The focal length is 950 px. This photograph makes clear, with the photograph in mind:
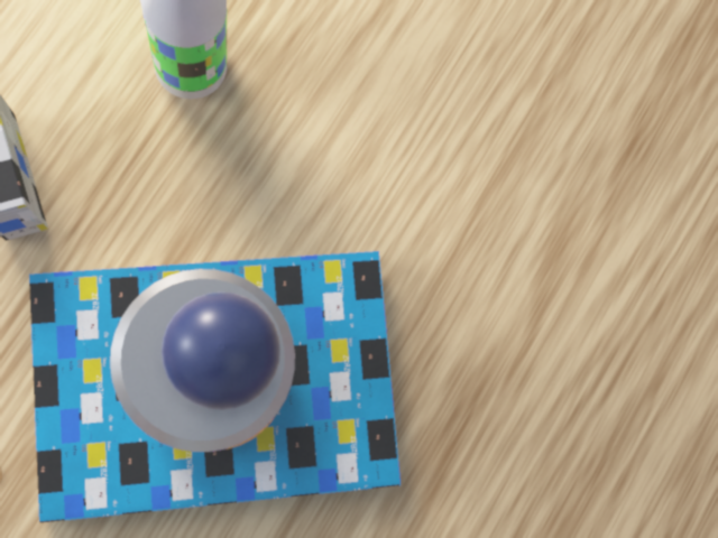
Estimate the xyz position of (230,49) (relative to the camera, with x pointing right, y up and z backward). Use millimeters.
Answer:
(-89, 152, -658)

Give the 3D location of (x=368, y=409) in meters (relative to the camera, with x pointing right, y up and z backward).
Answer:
(0.006, -0.091, -0.612)

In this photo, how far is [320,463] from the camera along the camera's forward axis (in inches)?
23.74

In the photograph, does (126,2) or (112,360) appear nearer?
(112,360)

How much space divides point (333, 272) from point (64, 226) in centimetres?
18.0

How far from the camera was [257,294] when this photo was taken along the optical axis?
347mm

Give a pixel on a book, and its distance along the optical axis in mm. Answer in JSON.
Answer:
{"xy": [284, 461], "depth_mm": 600}

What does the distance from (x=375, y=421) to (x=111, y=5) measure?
0.335m

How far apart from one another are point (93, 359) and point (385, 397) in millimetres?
186

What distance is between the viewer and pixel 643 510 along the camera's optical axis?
0.650 m

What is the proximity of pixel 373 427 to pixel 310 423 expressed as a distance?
0.041 m

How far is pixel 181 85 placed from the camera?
2.046 feet

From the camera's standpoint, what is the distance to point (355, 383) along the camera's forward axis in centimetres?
61.4

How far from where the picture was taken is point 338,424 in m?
0.608

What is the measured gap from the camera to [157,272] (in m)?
0.607

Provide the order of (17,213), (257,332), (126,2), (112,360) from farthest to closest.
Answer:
1. (126,2)
2. (17,213)
3. (112,360)
4. (257,332)

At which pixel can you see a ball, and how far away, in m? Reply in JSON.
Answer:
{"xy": [221, 351], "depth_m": 0.302}

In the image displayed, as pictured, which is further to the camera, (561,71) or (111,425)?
(561,71)

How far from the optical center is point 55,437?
0.583 m
